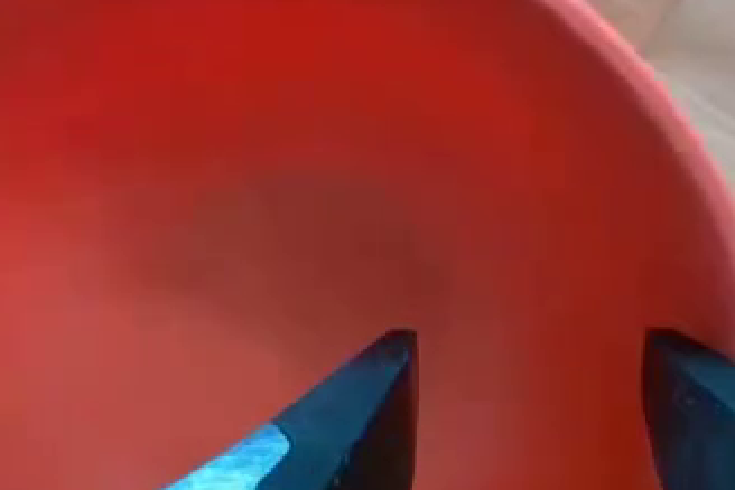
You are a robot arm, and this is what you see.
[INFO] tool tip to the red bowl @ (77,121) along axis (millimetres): 30
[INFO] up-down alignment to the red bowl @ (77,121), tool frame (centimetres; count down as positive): -3.0
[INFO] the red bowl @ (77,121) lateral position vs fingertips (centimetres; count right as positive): -7.9
